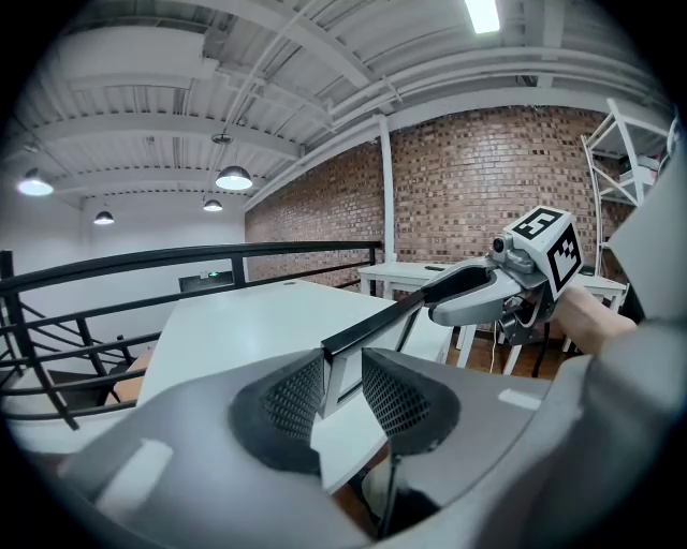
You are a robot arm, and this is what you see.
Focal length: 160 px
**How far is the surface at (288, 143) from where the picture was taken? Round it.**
It's 255 centimetres away.

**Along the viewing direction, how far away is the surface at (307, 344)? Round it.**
28 centimetres from the camera.

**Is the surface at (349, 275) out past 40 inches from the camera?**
yes

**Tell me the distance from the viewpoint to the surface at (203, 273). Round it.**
About 450 centimetres from the camera.

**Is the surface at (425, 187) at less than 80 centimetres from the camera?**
no

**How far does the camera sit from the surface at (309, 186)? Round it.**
Around 281 centimetres.

